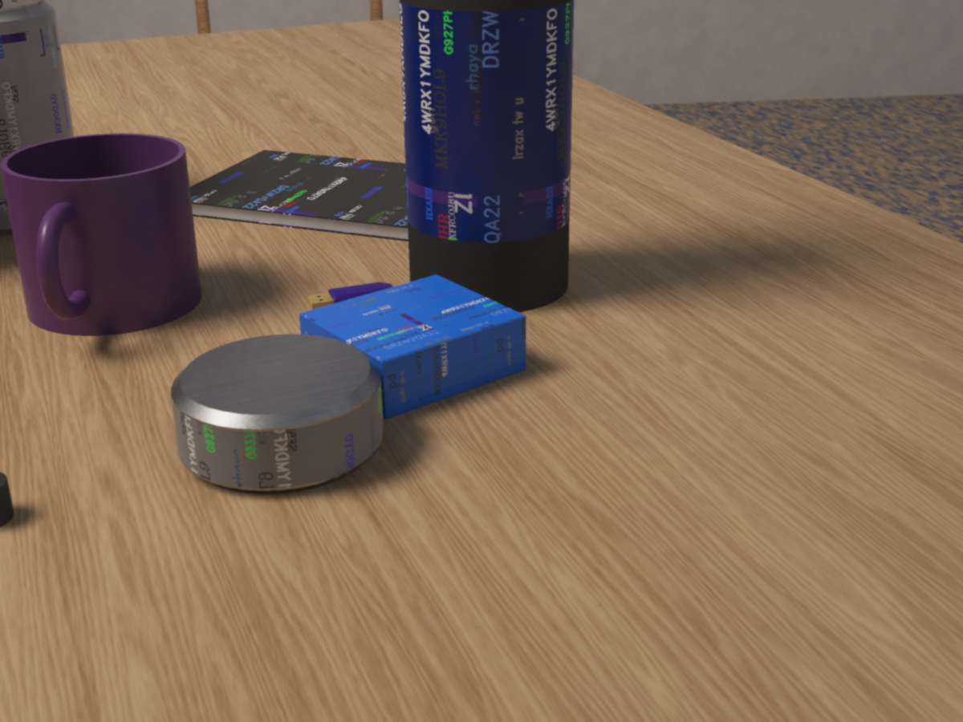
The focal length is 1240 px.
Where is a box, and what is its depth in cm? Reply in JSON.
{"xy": [426, 339], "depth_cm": 54.9}
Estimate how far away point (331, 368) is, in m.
0.508
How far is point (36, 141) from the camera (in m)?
0.757
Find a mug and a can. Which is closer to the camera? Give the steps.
Mug: pixel (103, 233), depth ≈ 60.7 cm
Can: pixel (278, 413), depth ≈ 47.1 cm
Depths: 47.1 < 60.7
Closer: can
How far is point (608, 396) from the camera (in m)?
0.560
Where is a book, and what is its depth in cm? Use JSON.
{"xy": [309, 194], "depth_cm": 81.3}
